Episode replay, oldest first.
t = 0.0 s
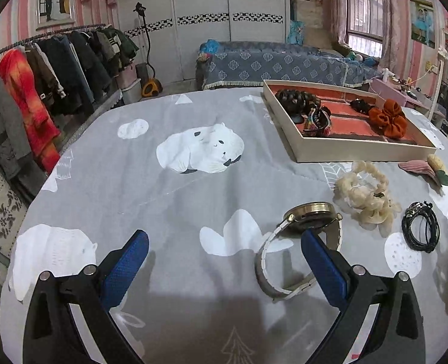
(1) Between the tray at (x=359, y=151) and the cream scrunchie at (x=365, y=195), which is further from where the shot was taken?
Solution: the tray
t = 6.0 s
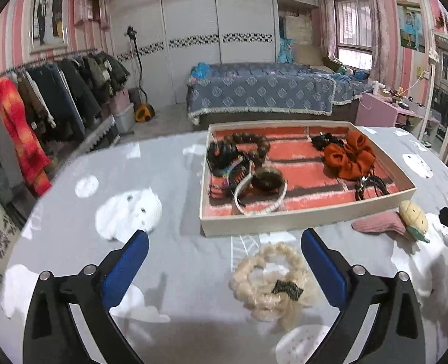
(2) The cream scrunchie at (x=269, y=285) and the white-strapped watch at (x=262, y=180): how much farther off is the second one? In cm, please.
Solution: around 8.5 cm
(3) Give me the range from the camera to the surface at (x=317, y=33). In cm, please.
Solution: around 240.2 cm
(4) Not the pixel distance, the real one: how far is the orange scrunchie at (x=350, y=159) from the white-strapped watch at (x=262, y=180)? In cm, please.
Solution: around 17.1 cm
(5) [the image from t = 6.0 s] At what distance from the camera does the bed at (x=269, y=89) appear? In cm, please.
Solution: around 134.7 cm
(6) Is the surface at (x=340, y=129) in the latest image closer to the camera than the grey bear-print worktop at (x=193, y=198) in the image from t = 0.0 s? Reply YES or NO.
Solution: NO
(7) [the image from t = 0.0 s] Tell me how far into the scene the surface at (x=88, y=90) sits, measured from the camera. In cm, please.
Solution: around 110.2 cm
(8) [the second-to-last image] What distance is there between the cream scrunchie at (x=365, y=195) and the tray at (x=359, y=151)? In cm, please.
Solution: around 8.4 cm
